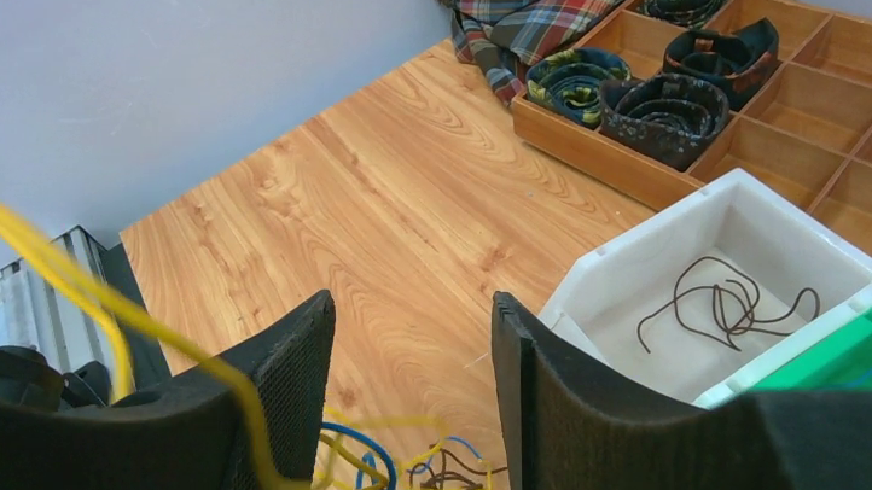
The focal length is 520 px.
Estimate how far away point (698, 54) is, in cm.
46.8
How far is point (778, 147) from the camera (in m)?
0.422
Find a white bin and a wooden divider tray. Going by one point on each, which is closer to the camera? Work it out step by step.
White bin: at (732, 222), depth: about 38.4 cm
Wooden divider tray: at (839, 134), depth: about 45.4 cm
Depths: 38.4 < 45.4
Answer: white bin
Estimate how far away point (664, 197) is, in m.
0.428
